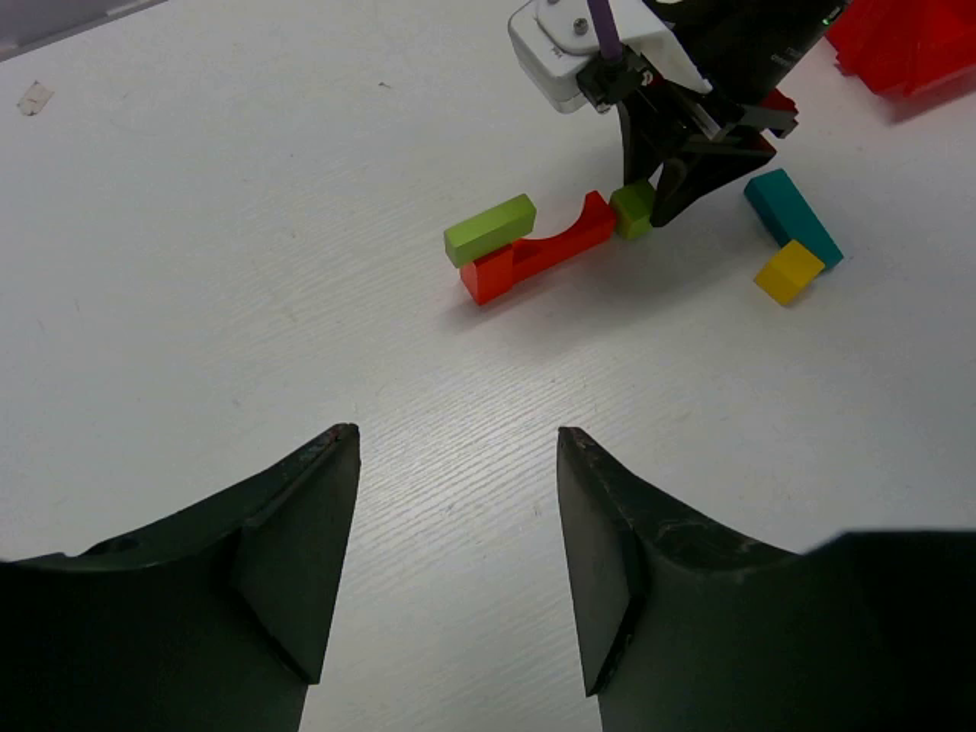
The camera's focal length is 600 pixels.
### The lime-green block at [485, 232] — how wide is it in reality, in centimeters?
2.1 centimeters.

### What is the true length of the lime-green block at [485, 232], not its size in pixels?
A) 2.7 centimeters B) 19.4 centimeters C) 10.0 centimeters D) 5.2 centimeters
D

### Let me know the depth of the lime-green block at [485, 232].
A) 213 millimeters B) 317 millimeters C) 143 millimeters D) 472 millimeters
B

